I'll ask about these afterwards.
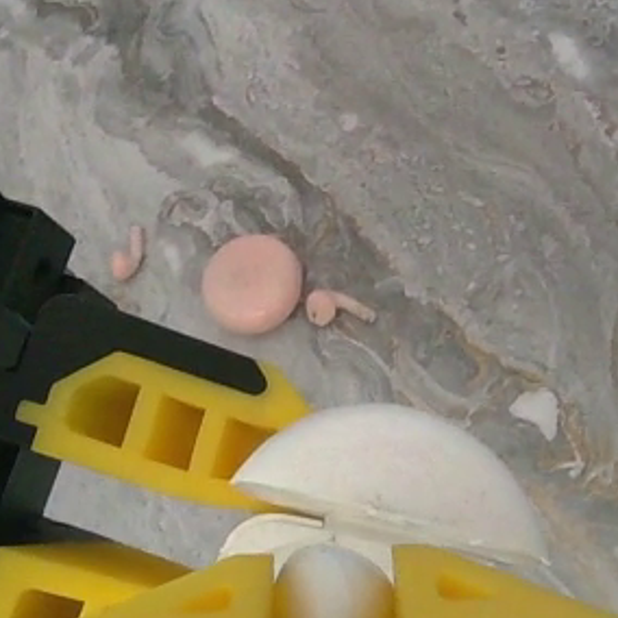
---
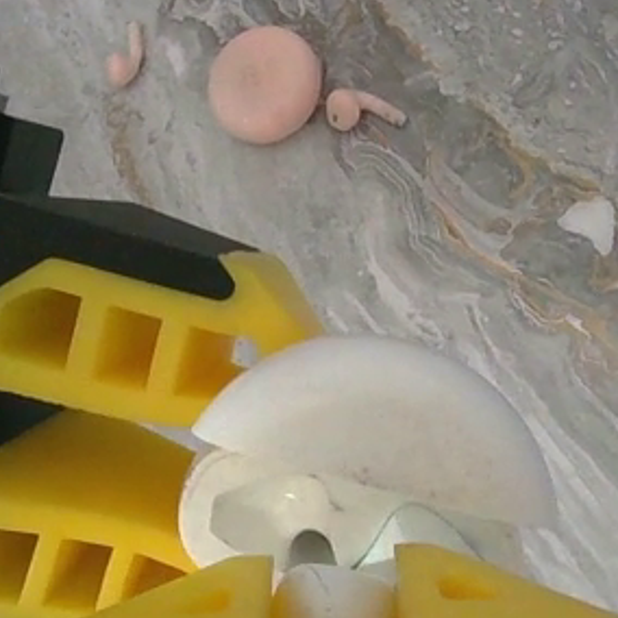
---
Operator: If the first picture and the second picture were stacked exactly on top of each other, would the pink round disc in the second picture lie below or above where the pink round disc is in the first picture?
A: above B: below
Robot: A
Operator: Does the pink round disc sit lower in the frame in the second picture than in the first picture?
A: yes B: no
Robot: B
